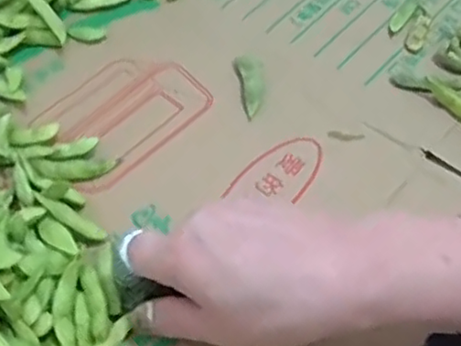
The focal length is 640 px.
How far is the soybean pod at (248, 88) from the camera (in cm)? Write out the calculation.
Edge pixels: (235, 57), (251, 120)
True size ~ 4.7 cm
Size in pixels = sqrt((251 - 235)**2 + (120 - 57)**2) = 65 px
Distance from the camera = focal length * true size / size in pixels = 640 * 4.7 / 65 = 46.3 cm
